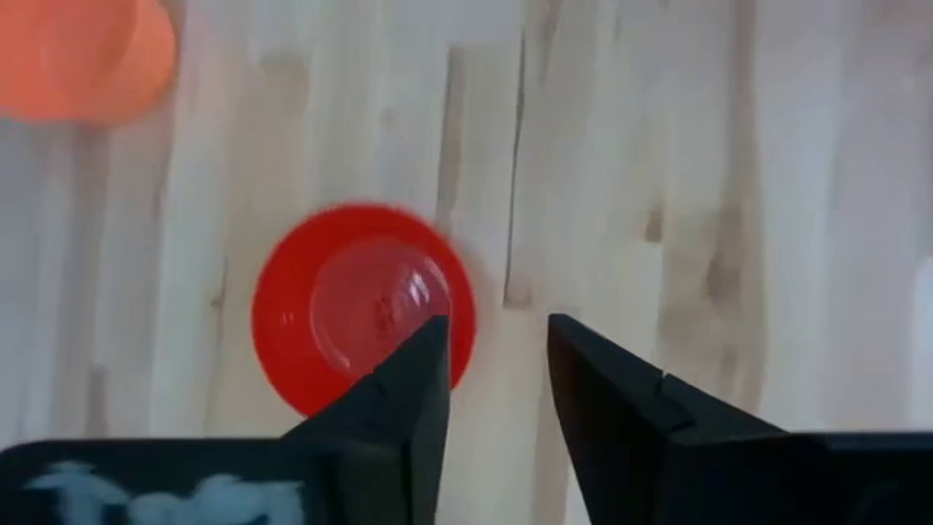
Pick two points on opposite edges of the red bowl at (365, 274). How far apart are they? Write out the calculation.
True size ≈ 12.9 cm
Edges: (252, 325), (468, 281)
Apparent size = sqrt((468 - 252)^2 + (325 - 281)^2) = 220 px
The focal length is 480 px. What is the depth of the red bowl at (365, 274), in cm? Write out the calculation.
Distance = focal length * true size / apparent size = 480 * 12.9 / 220 = 28.1 cm
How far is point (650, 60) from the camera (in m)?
0.28
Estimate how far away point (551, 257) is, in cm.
27.7
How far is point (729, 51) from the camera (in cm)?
27.0
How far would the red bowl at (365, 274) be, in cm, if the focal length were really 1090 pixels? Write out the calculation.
Distance = focal length * true size / apparent size = 1090 * 12.9 / 220 = 63.9 cm
